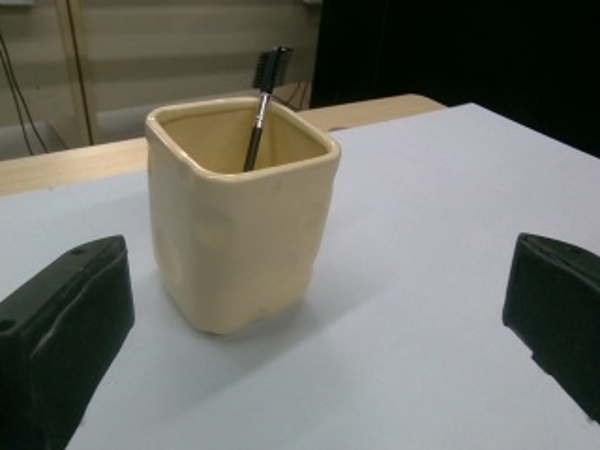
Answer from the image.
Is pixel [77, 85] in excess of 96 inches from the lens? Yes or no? no
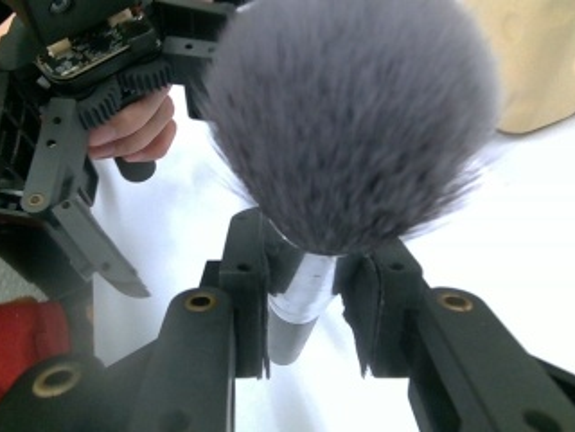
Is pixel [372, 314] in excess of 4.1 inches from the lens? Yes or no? no
